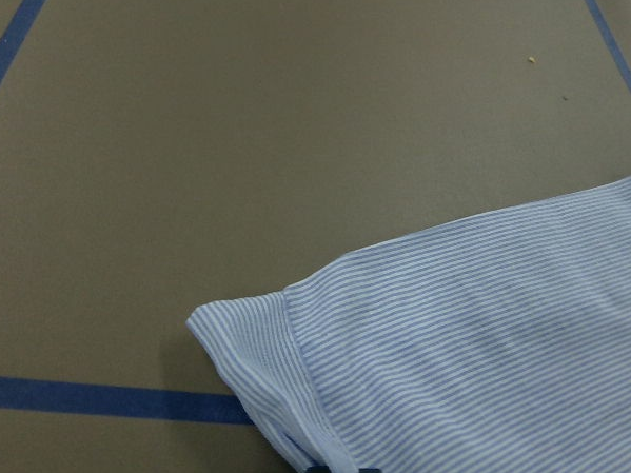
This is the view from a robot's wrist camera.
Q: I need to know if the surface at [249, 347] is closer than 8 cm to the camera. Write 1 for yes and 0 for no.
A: 0
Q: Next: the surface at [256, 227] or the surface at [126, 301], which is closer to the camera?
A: That would be the surface at [126, 301].
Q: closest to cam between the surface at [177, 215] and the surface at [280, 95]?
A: The surface at [177, 215], I think.
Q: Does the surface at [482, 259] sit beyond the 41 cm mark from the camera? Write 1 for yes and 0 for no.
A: 0
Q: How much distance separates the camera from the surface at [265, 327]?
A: Maybe 19.0 cm.
